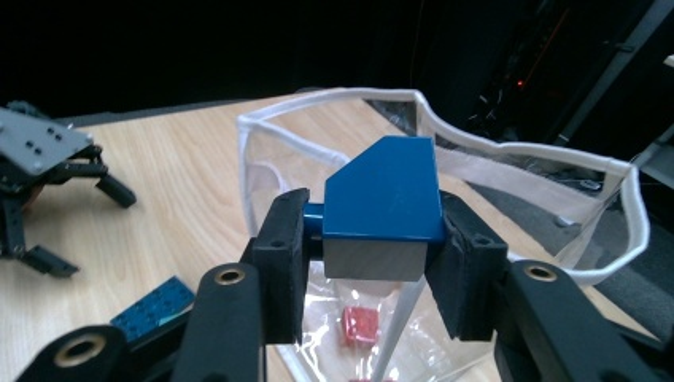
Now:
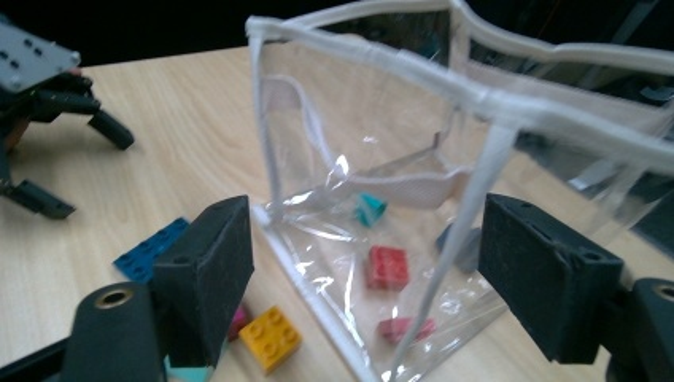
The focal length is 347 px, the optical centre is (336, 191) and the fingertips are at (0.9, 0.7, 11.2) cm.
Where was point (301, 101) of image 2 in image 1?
[279, 184]
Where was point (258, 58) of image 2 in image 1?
[244, 148]
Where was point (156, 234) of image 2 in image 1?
[150, 293]
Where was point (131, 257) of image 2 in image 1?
[126, 316]
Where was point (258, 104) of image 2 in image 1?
[244, 187]
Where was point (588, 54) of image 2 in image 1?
[530, 151]
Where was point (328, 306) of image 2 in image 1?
[305, 363]
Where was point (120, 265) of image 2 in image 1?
[116, 323]
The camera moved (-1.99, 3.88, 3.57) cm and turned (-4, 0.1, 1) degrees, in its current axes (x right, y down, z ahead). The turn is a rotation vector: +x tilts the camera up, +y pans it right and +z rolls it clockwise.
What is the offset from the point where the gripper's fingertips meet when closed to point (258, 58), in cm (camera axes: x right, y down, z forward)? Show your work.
In image 1: (244, 148)
Lens distortion: small
Without the rotation = (244, 148) rotated by (4, -0.1, -1) degrees = (241, 125)
Parallax in y = 125 - 58 = 67 px
Pixels from centre = 125 - 191 = -66 px
Depth = (focal length · move down - pixels from centre · move ahead) / parallax = (347 · 3.88 - (-66) · 3.57) / 67 = (1346.36 - (-235.62)) / 67 = 1581.98 / 67 = 23.6 cm
Right of the camera = (x - centre x) · depth / focal length = (258 - 336) · 23.6 / 347 = -5.3 cm
Down from the camera = (y - centre y) · depth / focal length = (58 - 191) · 23.6 / 347 = -9.0 cm
From the fingertips = (right, down, depth) - fingertips = (-5.3, -9.0, 23.6) - (0.9, 0.7, 11.2) = (-6.2, -9.7, 12.4) cm
Between the fingers? no
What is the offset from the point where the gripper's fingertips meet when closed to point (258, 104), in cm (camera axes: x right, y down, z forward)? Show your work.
In image 1: (244, 187)
Lens distortion: small
Without the rotation = (244, 187) rotated by (4, -0.1, -1) degrees = (243, 164)
Parallax in y = 164 - 104 = 60 px
Pixels from centre = 164 - 191 = -27 px
Depth = (focal length · move down - pixels from centre · move ahead) / parallax = (347 · 3.88 - (-27) · 3.57) / 60 = (1346.36 - (-96.39)) / 60 = 1442.75 / 60 = 24.0 cm
Right of the camera = (x - centre x) · depth / focal length = (258 - 336) · 24.0 / 347 = -5.4 cm
Down from the camera = (y - centre y) · depth / focal length = (104 - 191) · 24.0 / 347 = -6.0 cm
From the fingertips = (right, down, depth) - fingertips = (-5.4, -6.0, 24.0) - (0.9, 0.7, 11.2) = (-6.3, -6.7, 12.8) cm
Between the fingers? no
